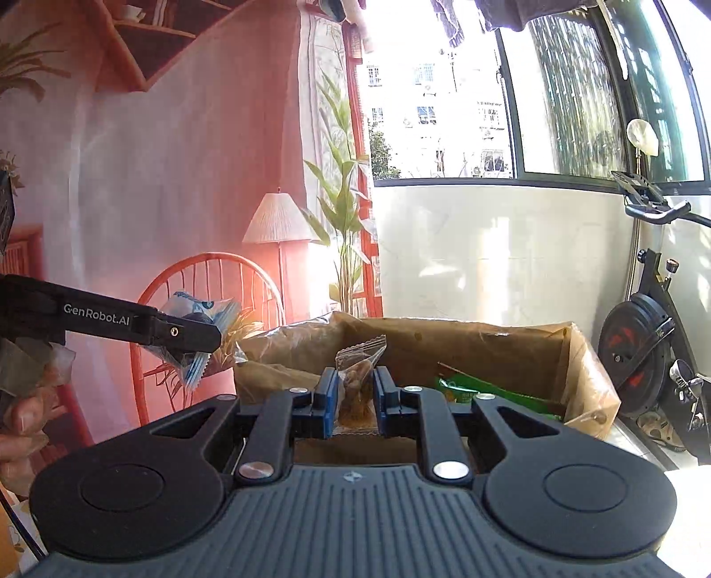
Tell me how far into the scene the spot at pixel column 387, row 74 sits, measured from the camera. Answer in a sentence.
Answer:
I'd estimate 1.3 metres.
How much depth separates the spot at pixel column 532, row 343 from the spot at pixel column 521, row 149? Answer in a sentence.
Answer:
My estimate is 1.0 metres.
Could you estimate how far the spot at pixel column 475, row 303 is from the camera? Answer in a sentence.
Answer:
The depth is 1.3 metres.
